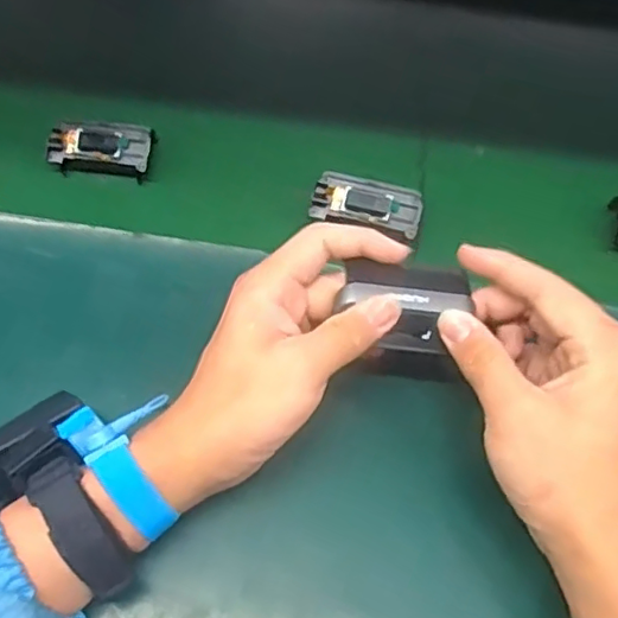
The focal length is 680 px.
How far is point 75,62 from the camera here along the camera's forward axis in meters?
0.706

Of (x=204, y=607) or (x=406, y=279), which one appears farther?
(x=406, y=279)

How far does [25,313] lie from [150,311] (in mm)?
80

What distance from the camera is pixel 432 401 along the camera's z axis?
39.4 centimetres

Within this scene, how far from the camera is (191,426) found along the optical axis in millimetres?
321

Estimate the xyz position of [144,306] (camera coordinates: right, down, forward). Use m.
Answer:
(-0.105, -0.001, 0.424)

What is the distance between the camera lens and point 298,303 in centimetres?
35.7

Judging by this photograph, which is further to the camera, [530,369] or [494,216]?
[494,216]

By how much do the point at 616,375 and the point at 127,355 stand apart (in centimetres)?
26.6

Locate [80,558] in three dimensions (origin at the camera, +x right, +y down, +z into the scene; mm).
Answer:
(-106, 116, 299)

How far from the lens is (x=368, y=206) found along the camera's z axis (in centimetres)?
46.1

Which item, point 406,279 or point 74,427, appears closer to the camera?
point 74,427

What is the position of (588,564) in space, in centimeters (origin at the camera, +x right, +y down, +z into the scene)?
(12.3, 11.4, 30.9)

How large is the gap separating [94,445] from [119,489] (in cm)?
2.5

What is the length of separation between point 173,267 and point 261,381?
13.9 centimetres

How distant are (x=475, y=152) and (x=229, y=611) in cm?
36.2

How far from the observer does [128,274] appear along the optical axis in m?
0.430

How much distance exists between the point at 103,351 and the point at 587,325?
10.55 inches

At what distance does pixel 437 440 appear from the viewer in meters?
0.383

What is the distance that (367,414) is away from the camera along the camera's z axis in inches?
15.34

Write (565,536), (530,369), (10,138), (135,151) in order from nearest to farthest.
(565,536) → (530,369) → (135,151) → (10,138)

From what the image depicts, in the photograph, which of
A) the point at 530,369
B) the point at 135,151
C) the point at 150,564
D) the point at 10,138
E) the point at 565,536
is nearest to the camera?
the point at 565,536

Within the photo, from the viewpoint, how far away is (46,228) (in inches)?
17.35
